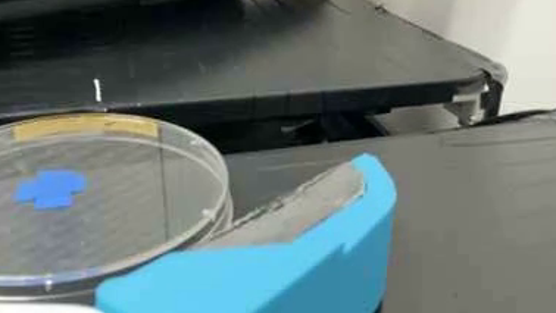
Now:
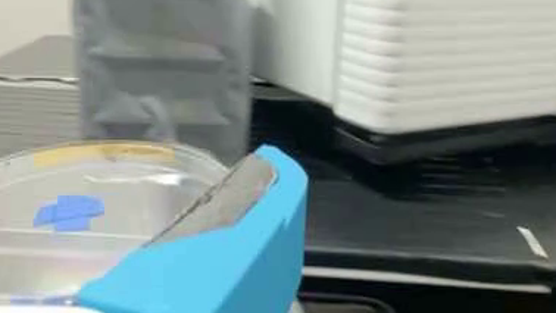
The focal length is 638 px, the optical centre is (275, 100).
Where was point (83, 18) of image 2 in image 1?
out of view
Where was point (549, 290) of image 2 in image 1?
hidden
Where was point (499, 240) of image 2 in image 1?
[64, 94]
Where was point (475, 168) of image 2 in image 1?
[80, 34]
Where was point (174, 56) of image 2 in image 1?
out of view
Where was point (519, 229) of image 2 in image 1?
[91, 82]
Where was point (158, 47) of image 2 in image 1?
out of view
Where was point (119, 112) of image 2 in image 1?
out of view
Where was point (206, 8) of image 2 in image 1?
out of view
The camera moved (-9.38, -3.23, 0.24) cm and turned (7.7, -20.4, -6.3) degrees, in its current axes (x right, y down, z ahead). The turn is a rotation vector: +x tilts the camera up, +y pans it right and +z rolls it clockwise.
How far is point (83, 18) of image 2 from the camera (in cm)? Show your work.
Same point in image 1: out of view, so can't triangulate
Depth by eye ≈ 33.2 cm
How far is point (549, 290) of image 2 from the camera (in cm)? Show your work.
Same point in image 1: hidden, so can't triangulate
Depth by eye ≈ 27.3 cm
